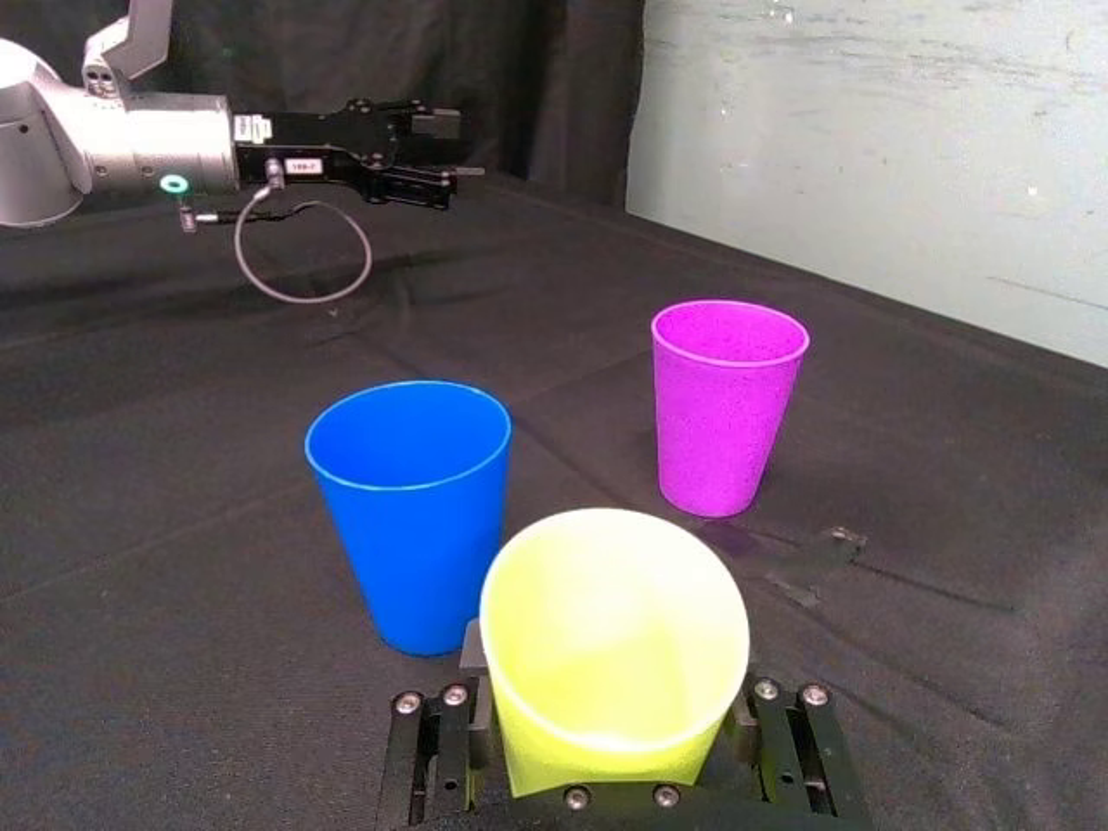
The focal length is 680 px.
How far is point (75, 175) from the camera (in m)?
0.385
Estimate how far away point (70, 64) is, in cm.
67.2
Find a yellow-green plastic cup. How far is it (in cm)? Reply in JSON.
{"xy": [613, 615], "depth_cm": 17.8}
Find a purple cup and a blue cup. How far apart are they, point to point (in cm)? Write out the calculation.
Purple cup: at (740, 388), depth ≈ 25.6 cm
Blue cup: at (409, 457), depth ≈ 25.2 cm
Difference across the image ≈ 12.6 cm
Depth difference = 25.6 - 25.2 = 0.4 cm
Straight-line distance = sqrt(difference across the image^2 + depth difference^2) = sqrt(12.6^2 + 0.4^2) = 12.6 cm
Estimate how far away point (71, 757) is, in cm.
20.7
